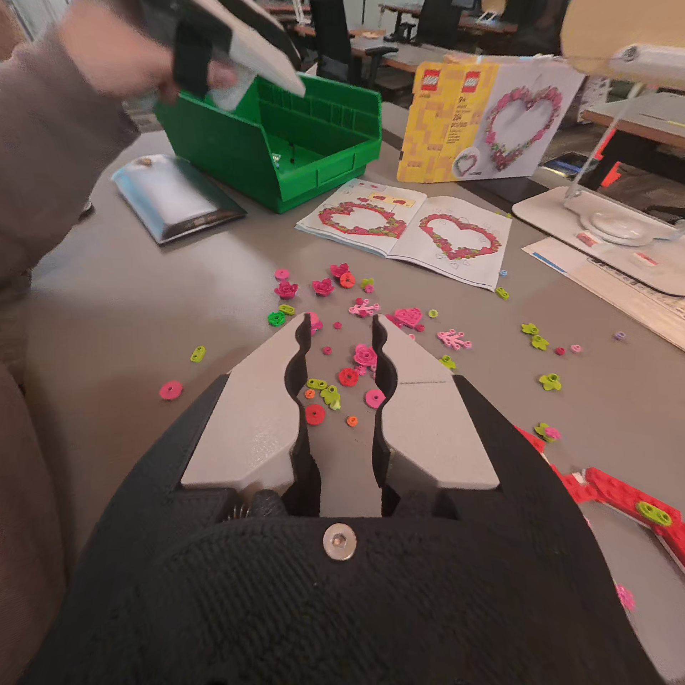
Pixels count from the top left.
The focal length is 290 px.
For this photo, is the spot at pixel x=404, y=9 or the spot at pixel x=584, y=418 closer to the camera? Answer: spot at pixel x=584, y=418
The spot at pixel x=355, y=472 is how far from the camera in m? Answer: 0.192
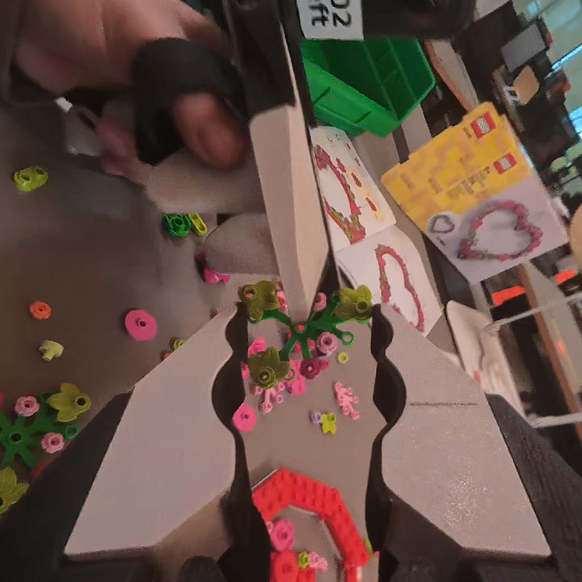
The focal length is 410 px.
For this photo, is the spot at pixel x=184, y=186 or the spot at pixel x=437, y=50 closer to the camera? Answer: spot at pixel x=184, y=186
The spot at pixel x=33, y=113 is how far from the camera in m? Answer: 0.221
